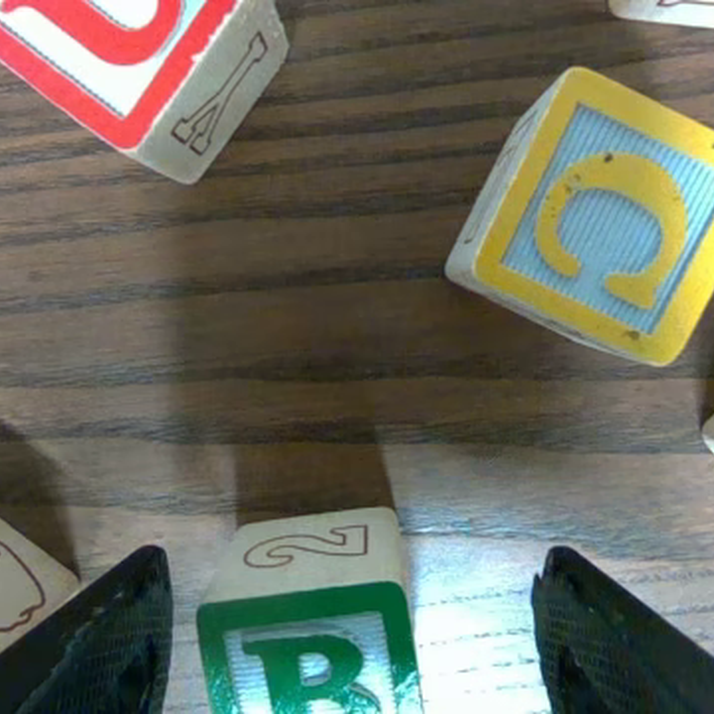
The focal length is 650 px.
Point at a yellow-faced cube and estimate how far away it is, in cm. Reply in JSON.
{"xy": [623, 191], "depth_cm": 8.1}
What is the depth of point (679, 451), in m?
0.116
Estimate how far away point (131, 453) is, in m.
0.119
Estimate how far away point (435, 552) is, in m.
0.119
